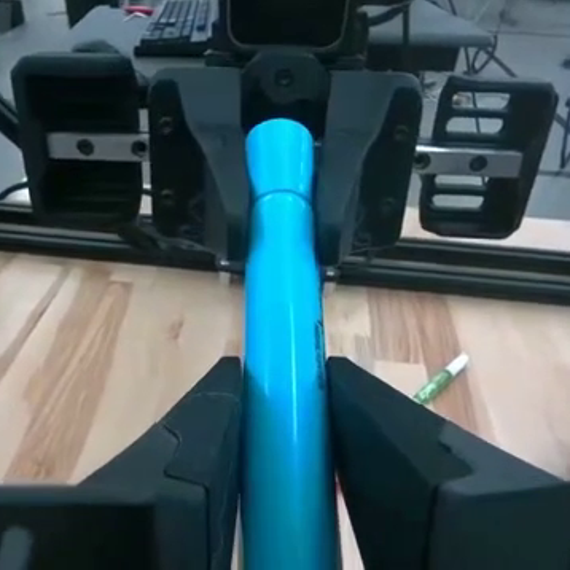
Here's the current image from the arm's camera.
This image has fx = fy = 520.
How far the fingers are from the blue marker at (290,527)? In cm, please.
3.3
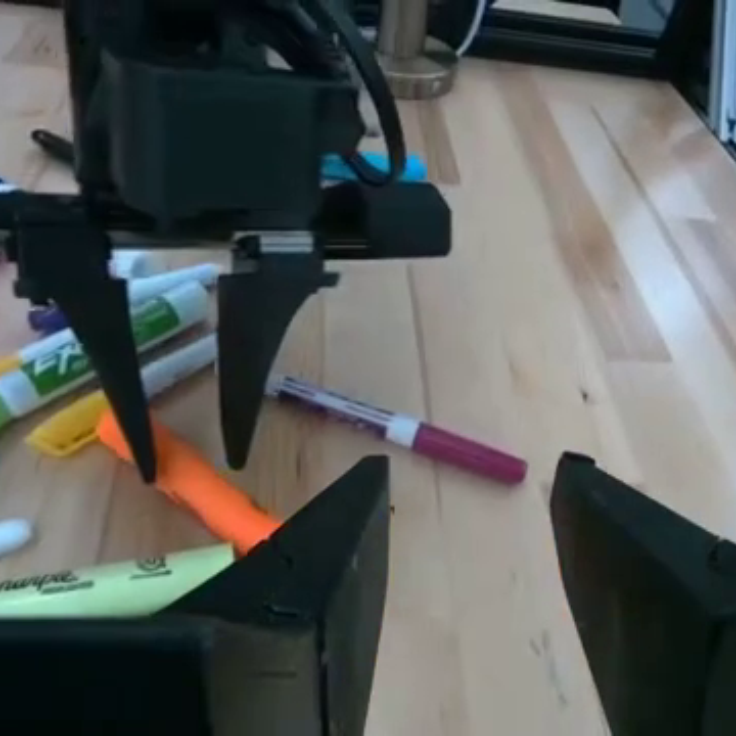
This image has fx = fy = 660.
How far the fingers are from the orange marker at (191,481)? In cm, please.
15.0
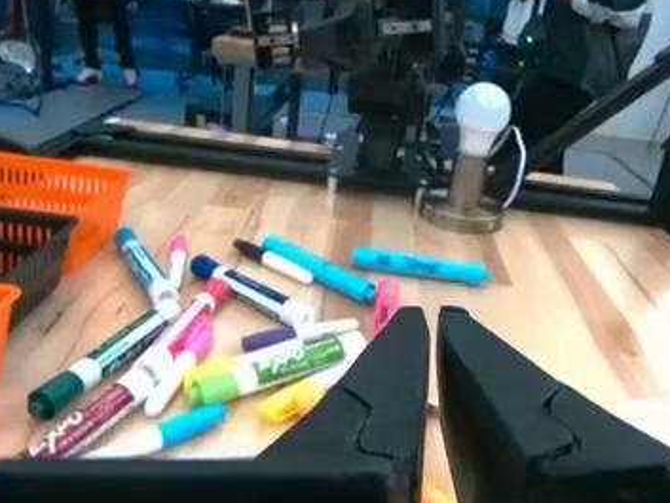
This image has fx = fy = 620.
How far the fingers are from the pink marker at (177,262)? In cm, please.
41.8
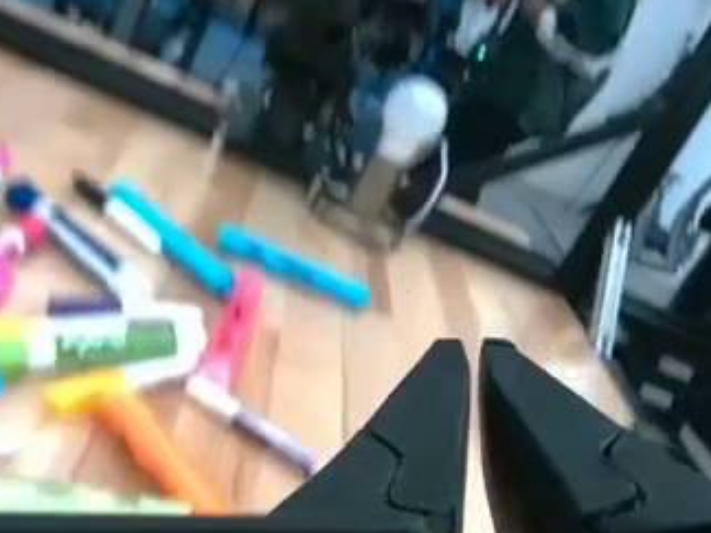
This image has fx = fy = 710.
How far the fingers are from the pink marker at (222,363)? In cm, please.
29.9
